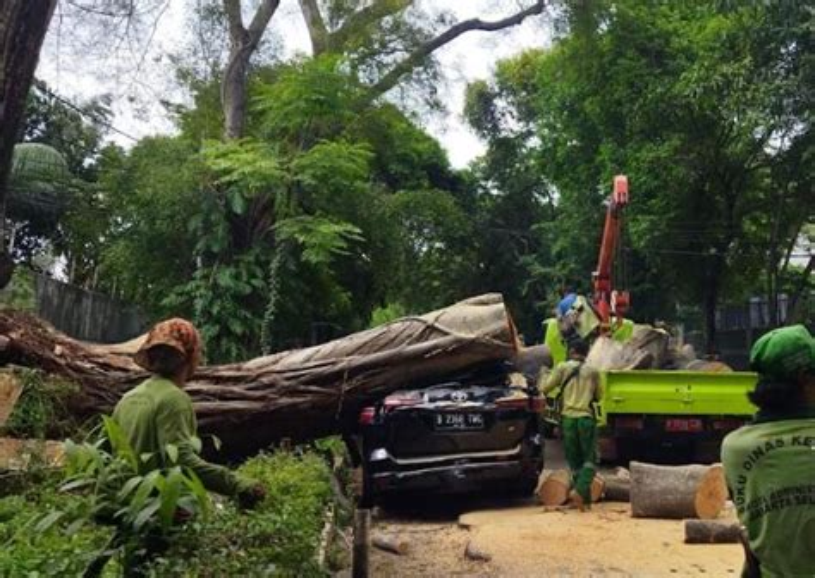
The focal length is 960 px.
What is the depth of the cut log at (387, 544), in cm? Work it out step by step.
Endpoints: (370, 539), (408, 549)
Physical size ≈ 32.2 cm
Apparent size = √((408 - 370)² + (549 - 539)²) = 39 px
Depth = focal length · physical size / apparent size = 960 · 32.2 / 39 = 792.6 cm
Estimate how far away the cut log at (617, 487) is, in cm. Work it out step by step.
Endpoints: (616, 468), (616, 501)
Physical size ≈ 34.8 cm
Apparent size = 501 - 468 = 33 px
Depth = focal length · physical size / apparent size = 960 · 34.8 / 33 = 1012.4 cm
